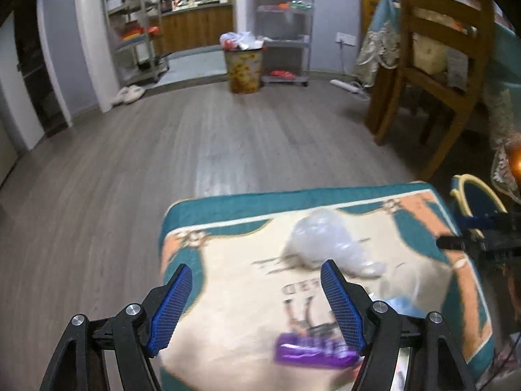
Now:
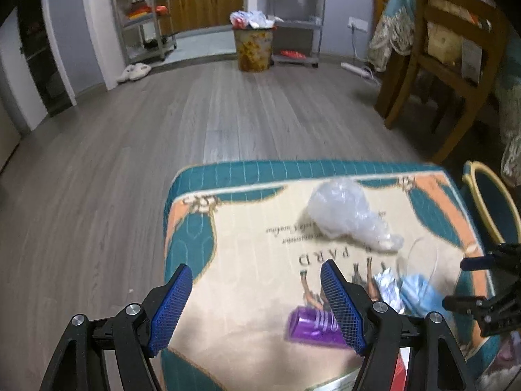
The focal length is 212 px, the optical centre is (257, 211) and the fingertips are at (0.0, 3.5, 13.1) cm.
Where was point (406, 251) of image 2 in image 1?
[389, 275]
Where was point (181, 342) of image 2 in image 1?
[176, 364]
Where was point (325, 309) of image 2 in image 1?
[309, 334]
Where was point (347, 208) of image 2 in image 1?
[328, 240]
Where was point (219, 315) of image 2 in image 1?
[211, 340]
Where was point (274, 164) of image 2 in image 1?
[261, 196]
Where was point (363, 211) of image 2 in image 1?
[344, 242]
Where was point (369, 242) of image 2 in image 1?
[351, 270]
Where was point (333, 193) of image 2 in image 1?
[314, 228]
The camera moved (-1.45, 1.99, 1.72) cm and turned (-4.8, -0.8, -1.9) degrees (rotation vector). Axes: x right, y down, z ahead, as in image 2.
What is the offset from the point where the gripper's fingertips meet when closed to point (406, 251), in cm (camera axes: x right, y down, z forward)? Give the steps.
Match in image 1: (389, 275)
Lens distortion: too large to triangulate
Depth ≈ 22.8 cm
Right of the camera ≈ 19.7 cm
Down from the camera ≈ 5.4 cm
Offset = (right, down, depth) − fingertips = (19.7, 5.4, 22.8) − (0.0, 3.5, 13.1) = (19.7, 1.9, 9.7) cm
Would the fingertips close on that exact spot? no
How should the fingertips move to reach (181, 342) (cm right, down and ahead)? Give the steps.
Match in image 1: (176, 364)
Lens distortion: too large to triangulate
Depth ≈ 17.2 cm
Right of the camera ≈ -7.6 cm
Down from the camera ≈ 13.1 cm
Offset = (right, down, depth) − fingertips = (-7.6, 13.1, 17.2) − (0.0, 3.5, 13.1) = (-7.6, 9.6, 4.1) cm
Would the fingertips close on that exact spot? no
